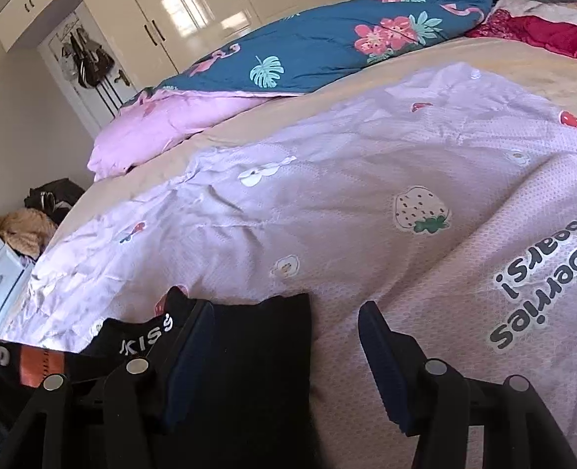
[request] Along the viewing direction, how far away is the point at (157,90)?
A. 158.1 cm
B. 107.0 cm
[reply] B. 107.0 cm
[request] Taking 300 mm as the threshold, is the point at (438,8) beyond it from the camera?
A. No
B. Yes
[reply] B. Yes
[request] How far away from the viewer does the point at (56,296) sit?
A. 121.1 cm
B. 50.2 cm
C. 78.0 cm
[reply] B. 50.2 cm
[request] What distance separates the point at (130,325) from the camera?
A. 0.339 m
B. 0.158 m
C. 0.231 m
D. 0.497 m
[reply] A. 0.339 m
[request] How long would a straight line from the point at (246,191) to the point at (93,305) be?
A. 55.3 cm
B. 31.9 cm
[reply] B. 31.9 cm
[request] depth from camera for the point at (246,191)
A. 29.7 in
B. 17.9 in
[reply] B. 17.9 in
